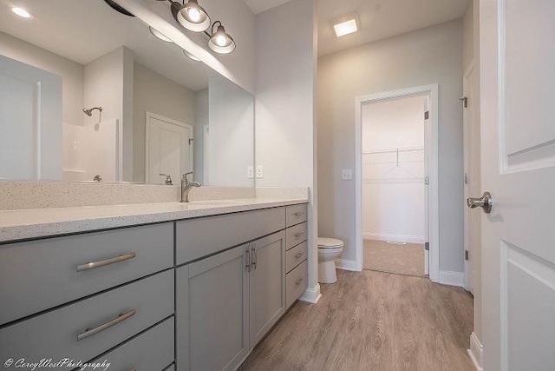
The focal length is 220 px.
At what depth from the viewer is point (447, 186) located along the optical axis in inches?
87.1

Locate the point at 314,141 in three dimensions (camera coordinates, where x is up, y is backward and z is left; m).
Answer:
(0.37, -1.90, -0.31)

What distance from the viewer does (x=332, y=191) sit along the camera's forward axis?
8.75ft

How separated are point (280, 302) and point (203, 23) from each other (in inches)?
71.5

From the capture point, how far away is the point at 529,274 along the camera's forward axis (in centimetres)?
47

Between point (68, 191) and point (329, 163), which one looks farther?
point (329, 163)

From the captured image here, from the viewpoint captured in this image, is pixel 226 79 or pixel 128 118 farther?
pixel 226 79

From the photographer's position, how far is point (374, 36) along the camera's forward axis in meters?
2.46

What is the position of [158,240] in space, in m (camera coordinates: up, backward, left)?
(-0.18, -0.72, 0.38)

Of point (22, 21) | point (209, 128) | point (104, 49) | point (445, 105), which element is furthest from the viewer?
point (445, 105)

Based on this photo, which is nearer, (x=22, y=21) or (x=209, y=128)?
(x=22, y=21)

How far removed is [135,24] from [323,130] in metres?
2.01

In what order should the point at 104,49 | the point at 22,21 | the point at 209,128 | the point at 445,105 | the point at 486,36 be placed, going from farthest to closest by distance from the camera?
the point at 445,105 → the point at 209,128 → the point at 104,49 → the point at 22,21 → the point at 486,36

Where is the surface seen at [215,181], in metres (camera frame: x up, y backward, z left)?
(0.03, -1.80, 0.50)

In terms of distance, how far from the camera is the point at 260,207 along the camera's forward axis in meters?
1.25

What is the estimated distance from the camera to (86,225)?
0.55 meters

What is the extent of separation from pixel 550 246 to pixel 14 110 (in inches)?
63.0

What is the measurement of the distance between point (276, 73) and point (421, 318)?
2.28 metres

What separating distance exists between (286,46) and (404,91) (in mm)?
1344

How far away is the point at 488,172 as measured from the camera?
0.69 meters

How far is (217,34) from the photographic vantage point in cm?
155

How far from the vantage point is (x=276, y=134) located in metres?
2.03

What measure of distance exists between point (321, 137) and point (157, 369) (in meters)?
2.51
